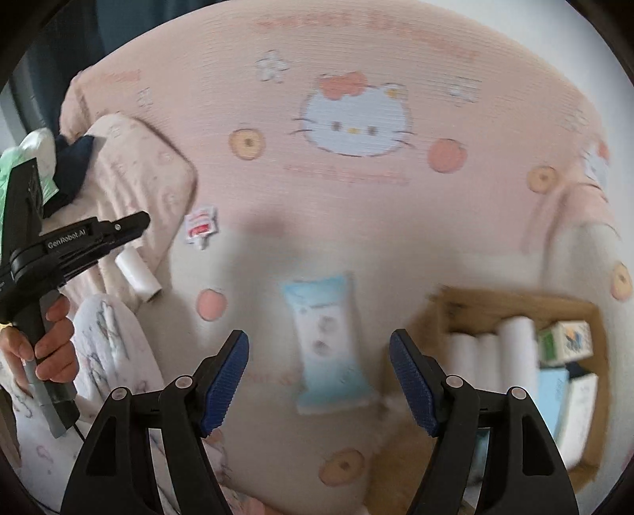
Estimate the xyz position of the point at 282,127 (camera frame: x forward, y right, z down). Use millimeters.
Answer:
(372, -59, -234)

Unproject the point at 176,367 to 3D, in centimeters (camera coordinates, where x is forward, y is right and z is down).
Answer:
(31.4, -22.2, 16.5)

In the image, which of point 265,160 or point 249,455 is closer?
point 249,455

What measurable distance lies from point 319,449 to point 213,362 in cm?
26.3

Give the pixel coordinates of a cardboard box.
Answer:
(515, 301)

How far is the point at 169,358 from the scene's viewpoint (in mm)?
320

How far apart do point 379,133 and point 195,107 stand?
34.2 cm

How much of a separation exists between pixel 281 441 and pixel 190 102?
0.581 meters

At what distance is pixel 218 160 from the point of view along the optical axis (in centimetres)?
41.3

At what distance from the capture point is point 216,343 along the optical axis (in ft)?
1.117

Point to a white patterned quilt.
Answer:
(107, 337)

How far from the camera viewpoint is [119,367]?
19.6 cm

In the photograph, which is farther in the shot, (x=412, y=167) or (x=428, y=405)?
(x=412, y=167)

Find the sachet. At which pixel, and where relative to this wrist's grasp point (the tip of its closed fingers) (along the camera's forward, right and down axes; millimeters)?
(202,226), offset (308, -225, -108)

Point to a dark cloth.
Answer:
(75, 159)

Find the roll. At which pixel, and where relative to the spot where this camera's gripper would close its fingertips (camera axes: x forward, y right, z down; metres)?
[137, 273], offset (0.220, -0.323, -0.017)

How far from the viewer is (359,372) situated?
0.283m

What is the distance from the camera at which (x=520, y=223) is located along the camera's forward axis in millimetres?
346

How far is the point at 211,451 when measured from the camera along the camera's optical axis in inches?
9.41

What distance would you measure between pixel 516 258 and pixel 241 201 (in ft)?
1.732

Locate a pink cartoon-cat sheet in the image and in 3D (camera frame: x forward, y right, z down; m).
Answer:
(357, 198), at (0.408, 0.069, -0.111)

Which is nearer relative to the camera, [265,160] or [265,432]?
[265,432]

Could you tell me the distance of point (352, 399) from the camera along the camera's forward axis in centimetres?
26.7
